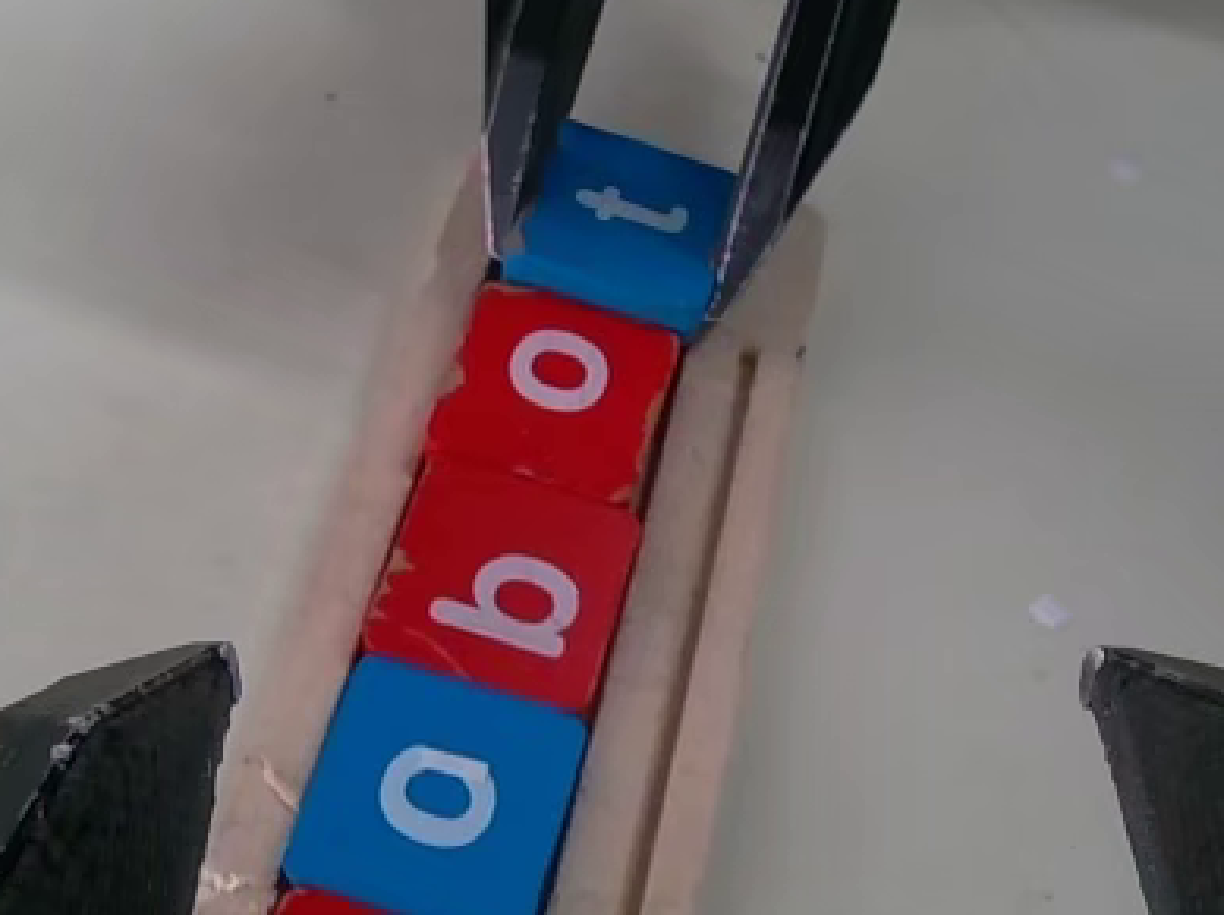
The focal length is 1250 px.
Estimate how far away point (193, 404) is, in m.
0.175
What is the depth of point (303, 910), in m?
0.142
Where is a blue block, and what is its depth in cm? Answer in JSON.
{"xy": [442, 784], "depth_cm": 15.1}
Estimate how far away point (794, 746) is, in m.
0.164
